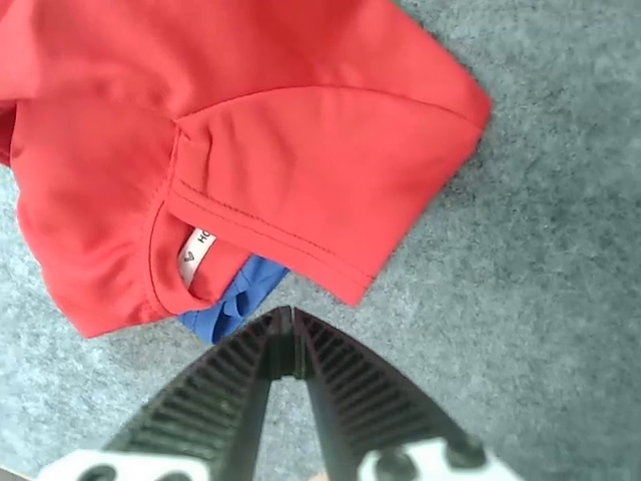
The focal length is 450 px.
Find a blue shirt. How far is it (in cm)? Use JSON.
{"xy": [235, 302], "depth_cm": 22.1}
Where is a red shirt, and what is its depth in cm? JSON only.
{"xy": [251, 150], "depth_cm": 18.0}
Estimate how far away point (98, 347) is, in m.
0.245
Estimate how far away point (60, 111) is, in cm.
14.6
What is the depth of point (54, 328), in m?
0.247
